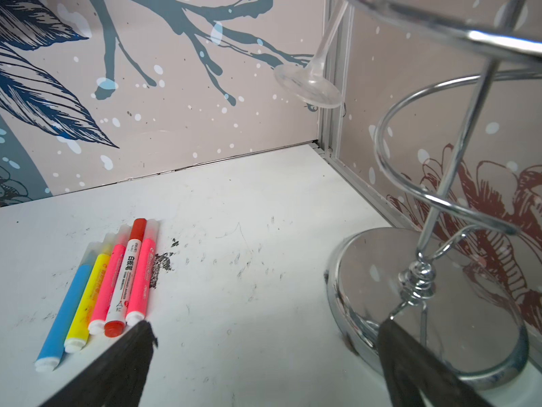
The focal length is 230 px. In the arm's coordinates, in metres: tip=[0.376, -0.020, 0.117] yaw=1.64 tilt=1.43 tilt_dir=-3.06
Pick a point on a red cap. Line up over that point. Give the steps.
Red cap: pixel (139, 224)
Where the gripper would land: below the picture
Offset right in the picture ≈ -0.169 m
Offset up in the picture ≈ 0.183 m
Picture right, in the arm's axes = (cos(yaw), sin(yaw)) = (cos(1.64), sin(1.64)) = (-0.069, 0.998)
Picture up, in the arm's axes = (-sin(yaw), cos(yaw)) = (-0.998, -0.069)
Move = offset right × picture right + offset up × picture up = -0.169 × (-0.069, 0.998) + 0.183 × (-0.998, -0.069) = (-0.171, -0.181) m
Target = tip + move = (0.376, -0.020) + (-0.171, -0.181) = (0.205, -0.201) m
Distance to move = √((-0.171)² + (-0.181)²) = 0.249 m
Already lined up (within 0.02 m)? 0.249 ≥ 0.02, so no
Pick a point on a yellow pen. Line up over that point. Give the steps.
Yellow pen: pixel (78, 331)
Where the gripper would land: below the picture
Offset right in the picture ≈ -0.169 m
Offset up in the picture ≈ 0.056 m
Picture right, in the arm's axes = (cos(yaw), sin(yaw)) = (cos(1.64), sin(1.64)) = (-0.069, 0.998)
Picture up, in the arm's axes = (-sin(yaw), cos(yaw)) = (-0.998, -0.069)
Move = offset right × picture right + offset up × picture up = -0.169 × (-0.069, 0.998) + 0.056 × (-0.998, -0.069) = (-0.044, -0.173) m
Target = tip + move = (0.376, -0.020) + (-0.044, -0.173) = (0.332, -0.193) m
Distance to move = √((-0.044)² + (-0.173)²) = 0.179 m
Already lined up (within 0.02 m)? 0.179 ≥ 0.02, so no
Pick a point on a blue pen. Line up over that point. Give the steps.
Blue pen: pixel (51, 352)
Where the gripper would land: below the picture
Offset right in the picture ≈ -0.181 m
Offset up in the picture ≈ 0.040 m
Picture right, in the arm's axes = (cos(yaw), sin(yaw)) = (cos(1.64), sin(1.64)) = (-0.069, 0.998)
Picture up, in the arm's axes = (-sin(yaw), cos(yaw)) = (-0.998, -0.069)
Move = offset right × picture right + offset up × picture up = -0.181 × (-0.069, 0.998) + 0.040 × (-0.998, -0.069) = (-0.027, -0.183) m
Target = tip + move = (0.376, -0.020) + (-0.027, -0.183) = (0.349, -0.203) m
Distance to move = √((-0.027)² + (-0.183)²) = 0.185 m
Already lined up (within 0.02 m)? 0.185 ≥ 0.02, so no
